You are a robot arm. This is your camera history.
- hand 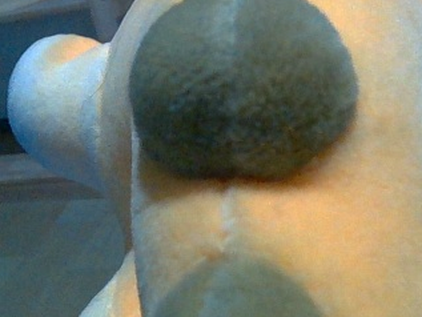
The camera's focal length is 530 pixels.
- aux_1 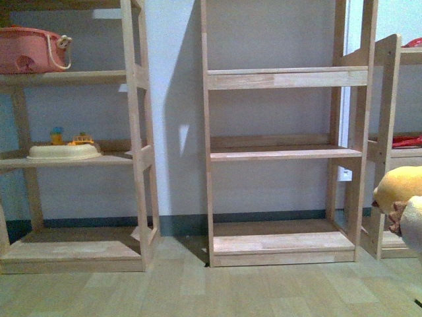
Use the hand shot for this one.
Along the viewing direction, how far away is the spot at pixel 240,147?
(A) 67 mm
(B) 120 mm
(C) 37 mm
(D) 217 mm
(A) 67 mm
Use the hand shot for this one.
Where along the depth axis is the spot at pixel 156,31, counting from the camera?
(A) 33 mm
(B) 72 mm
(B) 72 mm
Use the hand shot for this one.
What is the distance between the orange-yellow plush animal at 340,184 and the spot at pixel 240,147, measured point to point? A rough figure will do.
14 mm
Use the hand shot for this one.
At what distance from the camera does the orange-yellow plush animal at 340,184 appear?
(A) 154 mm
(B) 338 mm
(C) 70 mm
(C) 70 mm
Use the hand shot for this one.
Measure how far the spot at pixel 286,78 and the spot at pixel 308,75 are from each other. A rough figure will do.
3 mm
